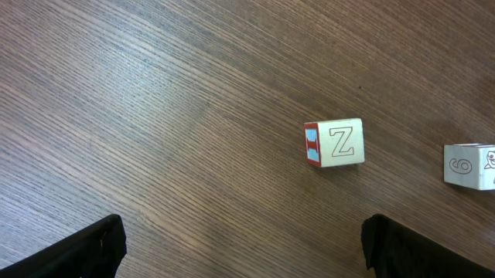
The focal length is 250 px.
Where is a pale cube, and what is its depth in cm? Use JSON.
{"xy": [334, 136], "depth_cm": 16.3}
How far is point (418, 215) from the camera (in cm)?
20.4
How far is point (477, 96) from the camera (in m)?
0.205
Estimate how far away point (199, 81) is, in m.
0.185
